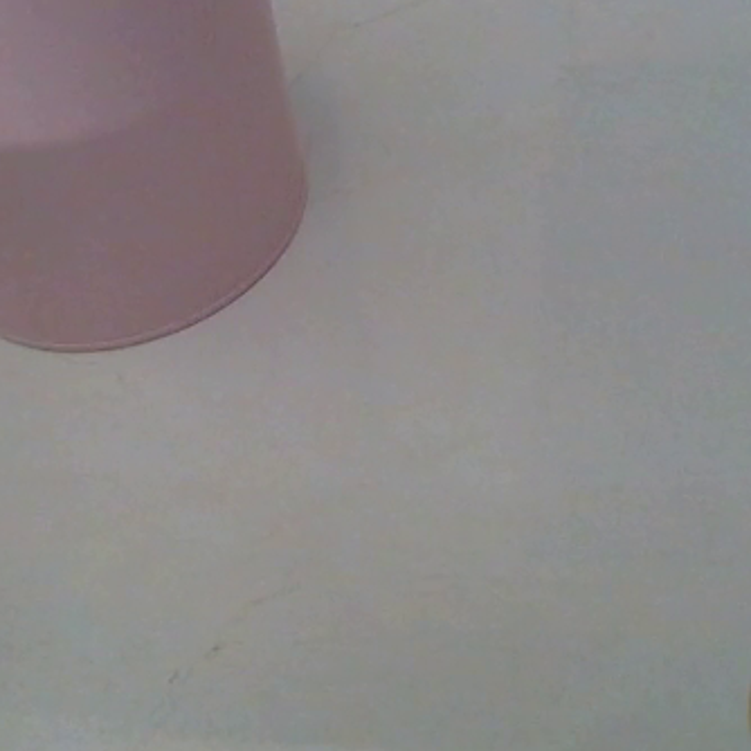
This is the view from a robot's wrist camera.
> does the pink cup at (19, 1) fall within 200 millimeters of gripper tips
Yep.
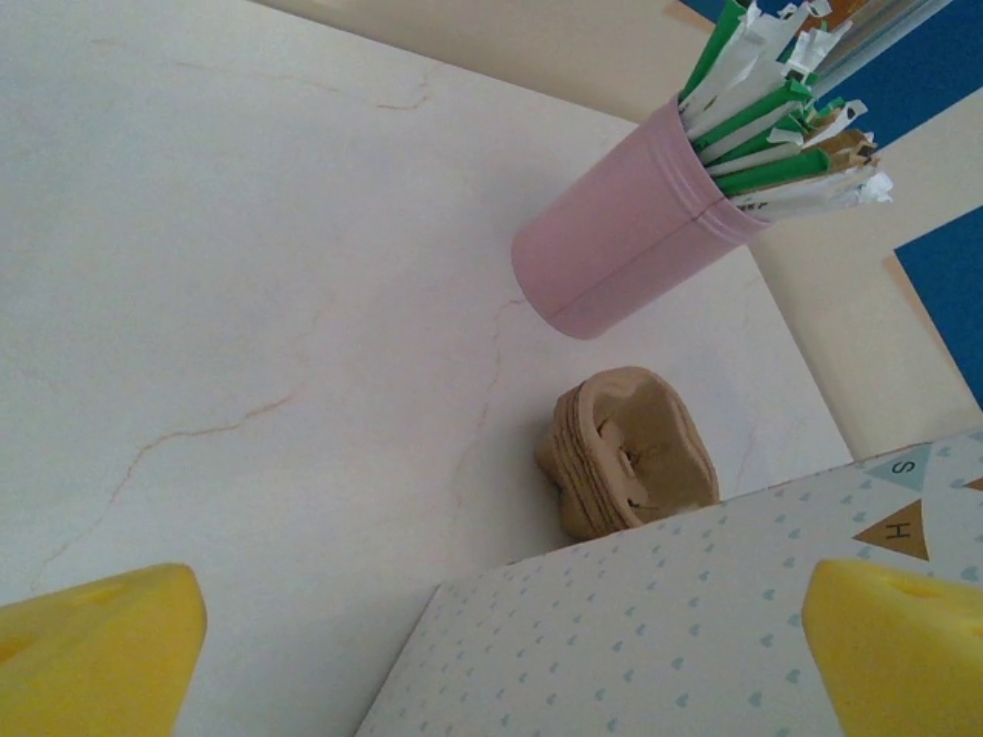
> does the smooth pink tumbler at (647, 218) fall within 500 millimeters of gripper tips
Yep.
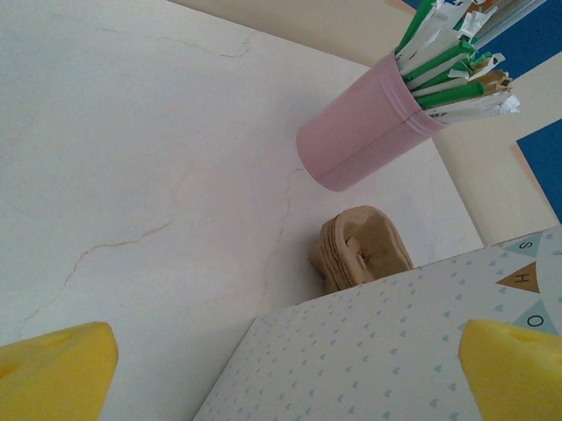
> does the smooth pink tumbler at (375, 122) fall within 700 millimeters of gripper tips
Yep.
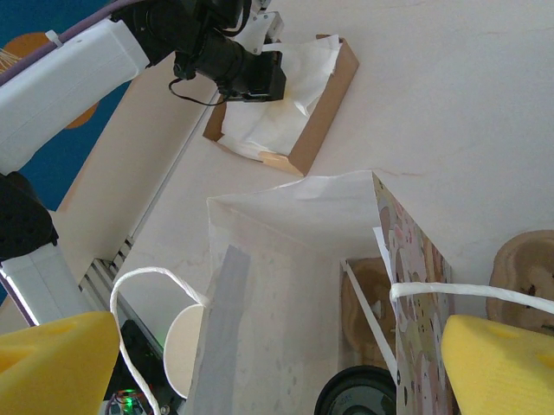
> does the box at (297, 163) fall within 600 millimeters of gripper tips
Yep.
